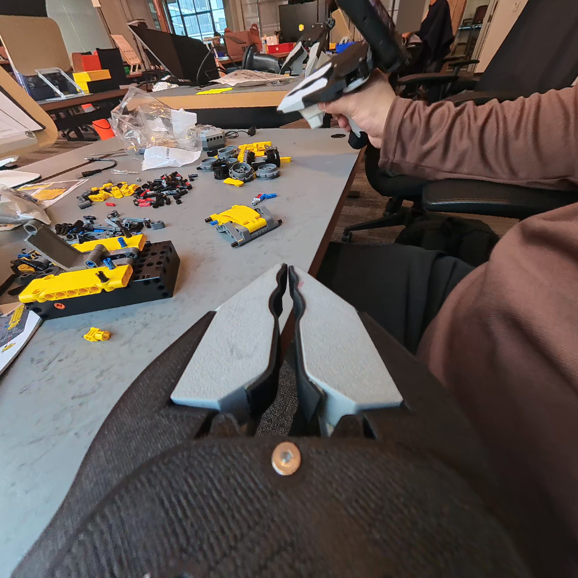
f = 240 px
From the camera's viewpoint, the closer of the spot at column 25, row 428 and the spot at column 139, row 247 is the spot at column 25, row 428.
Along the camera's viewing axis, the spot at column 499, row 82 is 91 centimeters out.
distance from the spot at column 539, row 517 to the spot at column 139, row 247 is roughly 31 centimeters
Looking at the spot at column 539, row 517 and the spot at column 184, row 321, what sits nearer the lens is the spot at column 539, row 517.
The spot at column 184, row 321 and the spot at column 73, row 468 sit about 10 centimeters from each other.
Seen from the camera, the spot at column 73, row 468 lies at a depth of 13 centimeters.
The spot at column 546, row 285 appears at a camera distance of 14 centimeters.
